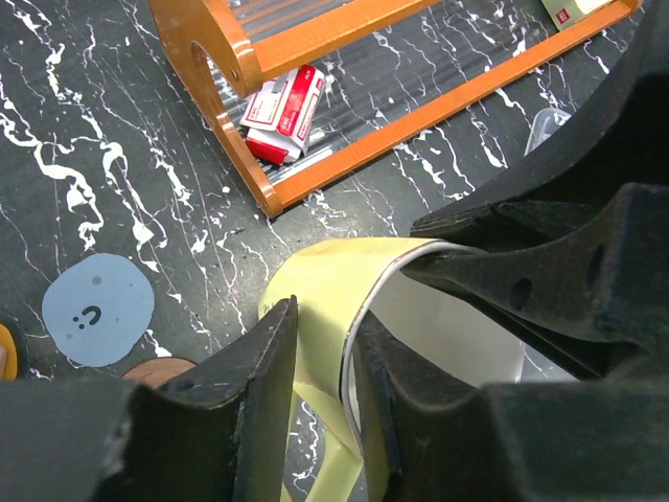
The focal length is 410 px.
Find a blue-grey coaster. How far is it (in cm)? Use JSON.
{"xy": [98, 305], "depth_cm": 32.9}
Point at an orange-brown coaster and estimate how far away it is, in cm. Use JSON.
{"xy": [154, 371], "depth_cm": 32.5}
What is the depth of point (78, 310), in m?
0.325
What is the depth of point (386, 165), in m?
0.400
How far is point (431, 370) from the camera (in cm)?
7.9
